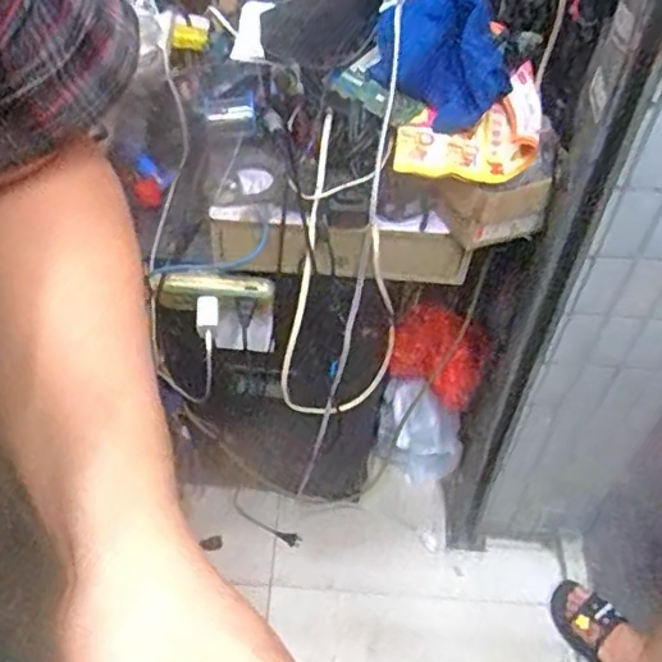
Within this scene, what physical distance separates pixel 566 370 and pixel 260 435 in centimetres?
49.9

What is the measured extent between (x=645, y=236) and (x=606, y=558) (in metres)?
0.79

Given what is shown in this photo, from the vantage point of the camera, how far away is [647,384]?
1067 millimetres

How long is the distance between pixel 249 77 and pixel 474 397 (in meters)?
0.65

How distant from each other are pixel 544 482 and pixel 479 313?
13.62 inches

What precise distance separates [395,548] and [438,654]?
232 millimetres

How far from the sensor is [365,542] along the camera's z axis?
1.48m

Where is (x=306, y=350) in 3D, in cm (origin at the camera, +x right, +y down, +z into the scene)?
(-3.6, 2.8, 104.6)

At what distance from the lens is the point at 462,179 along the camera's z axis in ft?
2.66

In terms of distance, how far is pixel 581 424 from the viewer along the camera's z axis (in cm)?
116.7

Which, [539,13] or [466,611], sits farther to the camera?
[466,611]

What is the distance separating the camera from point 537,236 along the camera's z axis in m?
0.96

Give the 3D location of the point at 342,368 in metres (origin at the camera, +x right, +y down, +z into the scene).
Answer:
(0.017, 0.056, 1.076)

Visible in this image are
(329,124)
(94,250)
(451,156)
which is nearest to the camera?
(94,250)

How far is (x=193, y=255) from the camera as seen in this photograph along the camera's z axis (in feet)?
3.10

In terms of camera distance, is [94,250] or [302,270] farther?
[302,270]

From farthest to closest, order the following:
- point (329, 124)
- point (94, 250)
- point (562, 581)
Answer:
point (562, 581)
point (329, 124)
point (94, 250)

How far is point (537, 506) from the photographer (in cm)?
132.2

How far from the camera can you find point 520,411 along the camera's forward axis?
1229 millimetres

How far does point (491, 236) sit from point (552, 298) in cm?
24.1

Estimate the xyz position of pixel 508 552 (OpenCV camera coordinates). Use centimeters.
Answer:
(35.9, 44.7, 144.1)

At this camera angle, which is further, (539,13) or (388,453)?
(388,453)

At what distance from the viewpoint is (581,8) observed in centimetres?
75.3
